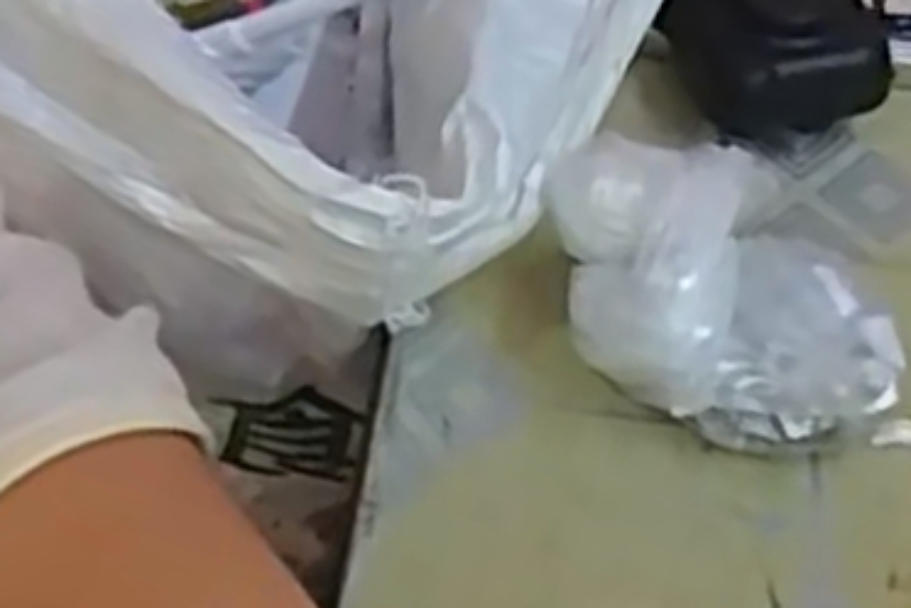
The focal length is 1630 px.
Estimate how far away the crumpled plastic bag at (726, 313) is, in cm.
37.9
